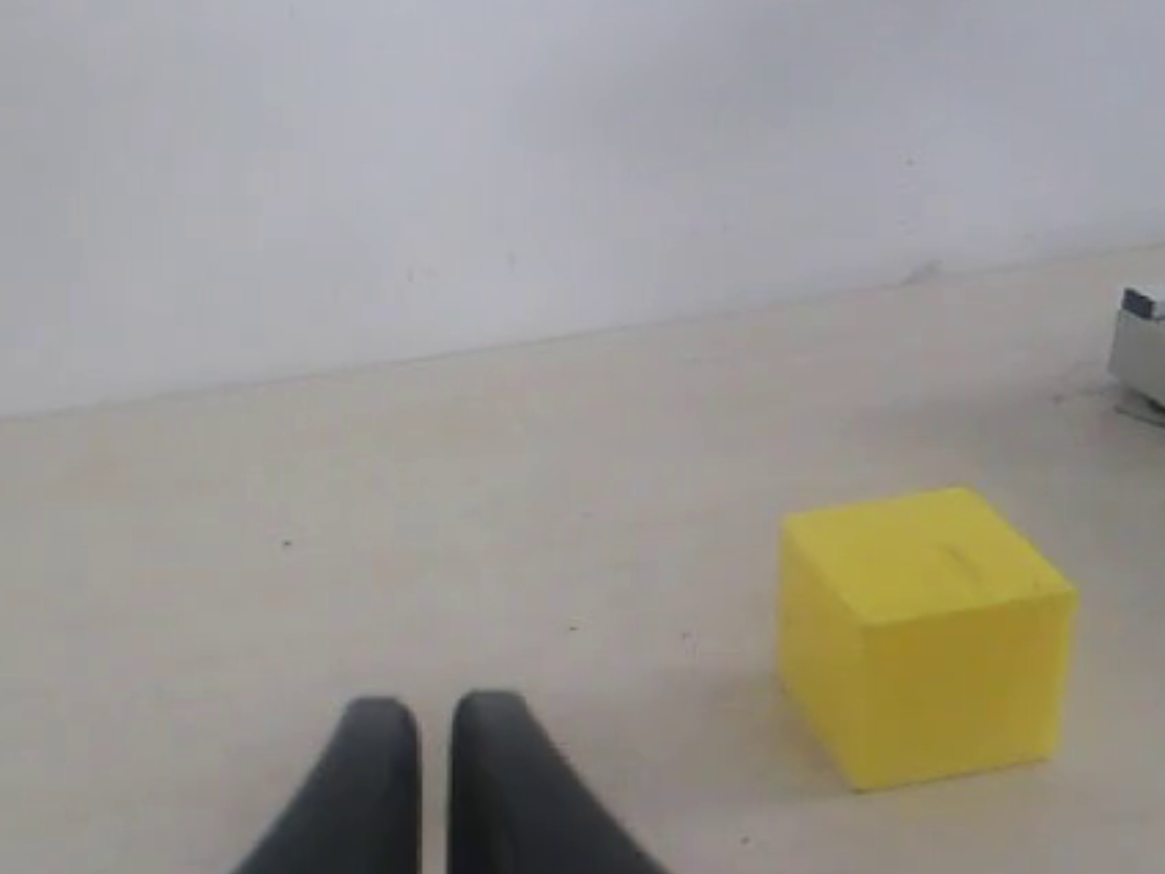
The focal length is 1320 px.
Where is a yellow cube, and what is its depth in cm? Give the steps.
Location: (922, 615)
Opposite edges: (778, 660), (1073, 613)
Span in pixels = √((1073 − 778)² + (660 − 613)²) = 299 px
Real span ≈ 8.9 cm
Distance = focal length × real span ÷ span in pixels = 1320 × 8.9 ÷ 299 = 39.3 cm
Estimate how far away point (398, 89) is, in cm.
62.6
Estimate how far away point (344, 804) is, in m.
0.10
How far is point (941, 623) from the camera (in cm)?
36.4
